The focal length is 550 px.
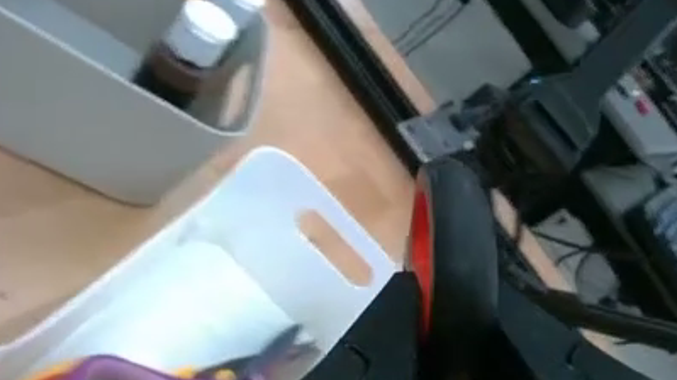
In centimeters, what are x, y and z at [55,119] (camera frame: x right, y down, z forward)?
(-12.6, -3.2, 25.7)

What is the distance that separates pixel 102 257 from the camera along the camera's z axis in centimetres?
28.5

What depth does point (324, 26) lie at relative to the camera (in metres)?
0.568

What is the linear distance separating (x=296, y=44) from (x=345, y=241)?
28.7 centimetres

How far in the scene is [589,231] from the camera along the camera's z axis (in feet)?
2.621

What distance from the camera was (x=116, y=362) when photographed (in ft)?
0.631

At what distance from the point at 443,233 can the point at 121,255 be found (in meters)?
0.243

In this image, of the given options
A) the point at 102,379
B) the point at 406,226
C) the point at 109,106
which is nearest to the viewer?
the point at 102,379

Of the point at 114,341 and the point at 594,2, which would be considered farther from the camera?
the point at 594,2

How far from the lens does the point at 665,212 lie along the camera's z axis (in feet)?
2.730

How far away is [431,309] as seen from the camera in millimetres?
83

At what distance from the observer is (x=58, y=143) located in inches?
10.56

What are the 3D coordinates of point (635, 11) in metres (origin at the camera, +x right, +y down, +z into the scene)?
(0.287, -0.173, 0.506)

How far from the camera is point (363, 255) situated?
307 millimetres

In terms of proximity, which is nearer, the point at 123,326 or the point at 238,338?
the point at 123,326

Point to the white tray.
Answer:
[331, 231]

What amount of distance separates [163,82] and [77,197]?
0.075 metres

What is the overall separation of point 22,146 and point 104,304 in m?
0.084
